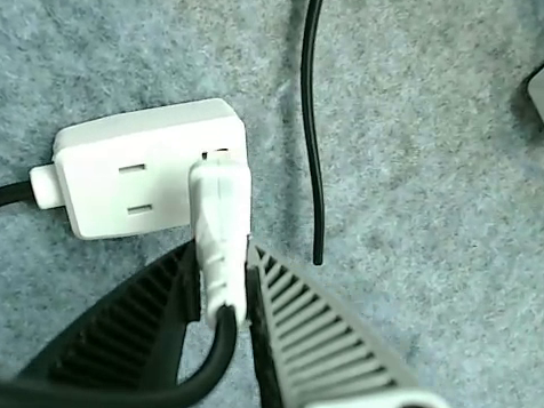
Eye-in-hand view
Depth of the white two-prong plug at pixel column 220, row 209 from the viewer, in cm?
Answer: around 11.6 centimetres
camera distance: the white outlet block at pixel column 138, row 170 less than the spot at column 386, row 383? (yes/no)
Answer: no
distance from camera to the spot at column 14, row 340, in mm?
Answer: around 160 millimetres
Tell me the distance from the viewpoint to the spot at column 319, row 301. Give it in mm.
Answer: around 105 millimetres
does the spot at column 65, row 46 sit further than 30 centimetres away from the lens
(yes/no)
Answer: no
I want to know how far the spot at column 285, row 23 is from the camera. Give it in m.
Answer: around 0.146 metres
